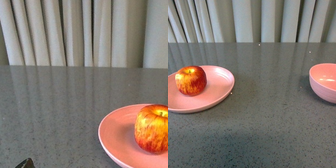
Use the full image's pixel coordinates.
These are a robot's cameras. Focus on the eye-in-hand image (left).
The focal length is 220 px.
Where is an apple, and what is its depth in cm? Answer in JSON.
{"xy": [157, 128], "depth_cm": 29.9}
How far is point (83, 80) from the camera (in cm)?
63.0
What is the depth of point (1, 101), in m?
0.507
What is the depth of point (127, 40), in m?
0.686
